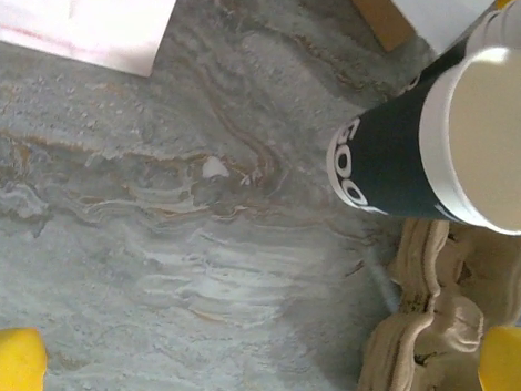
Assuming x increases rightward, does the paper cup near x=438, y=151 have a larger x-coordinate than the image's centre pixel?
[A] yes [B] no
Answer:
A
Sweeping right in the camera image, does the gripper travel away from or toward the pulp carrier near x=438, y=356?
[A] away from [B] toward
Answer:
B
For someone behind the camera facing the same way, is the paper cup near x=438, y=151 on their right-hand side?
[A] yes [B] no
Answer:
A
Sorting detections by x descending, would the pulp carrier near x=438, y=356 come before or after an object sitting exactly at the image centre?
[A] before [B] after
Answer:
A
